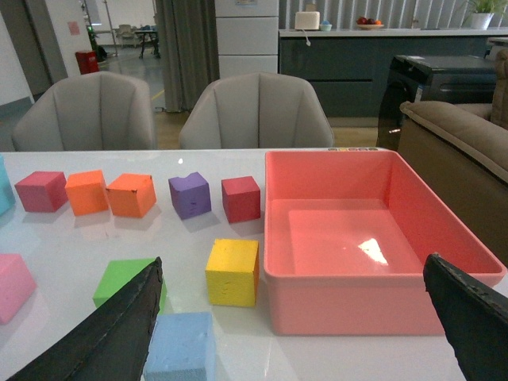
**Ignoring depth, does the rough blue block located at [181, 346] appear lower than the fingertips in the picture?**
yes

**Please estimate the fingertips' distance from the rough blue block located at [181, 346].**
roughly 236 mm

